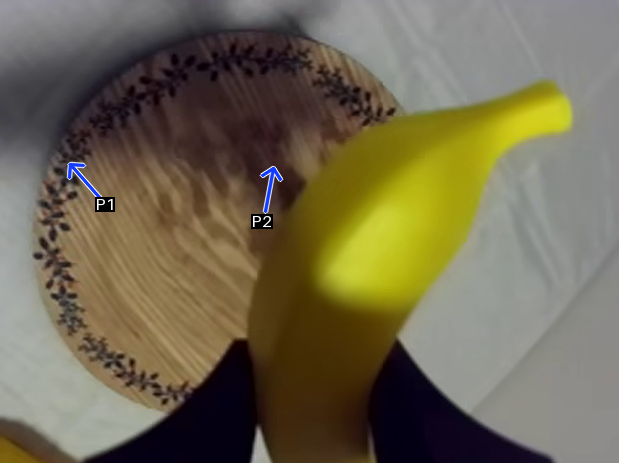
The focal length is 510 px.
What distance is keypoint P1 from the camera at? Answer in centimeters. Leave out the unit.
29.1
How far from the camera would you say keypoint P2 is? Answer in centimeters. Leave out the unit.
35.1
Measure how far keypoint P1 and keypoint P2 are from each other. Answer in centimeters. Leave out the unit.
13.8
